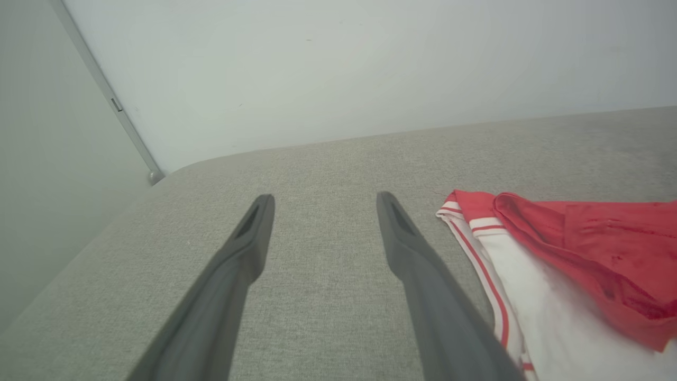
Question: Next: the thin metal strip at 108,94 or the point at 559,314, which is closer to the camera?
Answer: point at 559,314

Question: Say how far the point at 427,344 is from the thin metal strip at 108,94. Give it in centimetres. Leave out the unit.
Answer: 93.9

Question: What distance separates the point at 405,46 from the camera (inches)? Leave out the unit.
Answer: 22.5

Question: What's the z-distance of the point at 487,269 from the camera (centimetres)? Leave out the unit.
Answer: 20.1

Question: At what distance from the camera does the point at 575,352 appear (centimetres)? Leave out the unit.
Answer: 15.1

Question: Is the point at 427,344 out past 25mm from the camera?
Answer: yep

